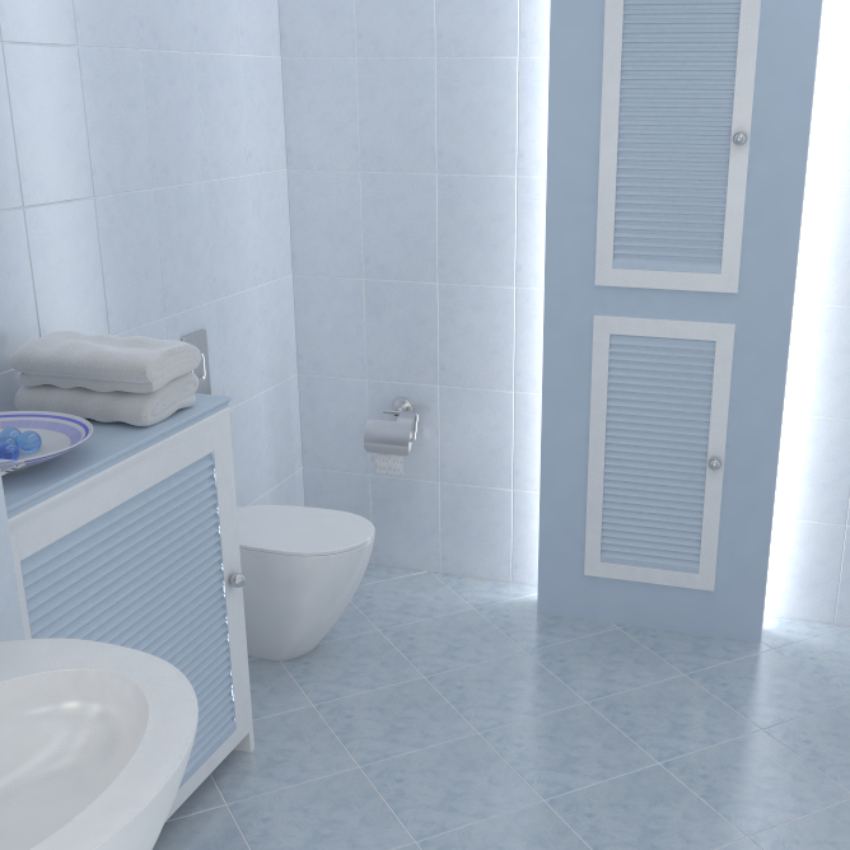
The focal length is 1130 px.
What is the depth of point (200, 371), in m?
3.17
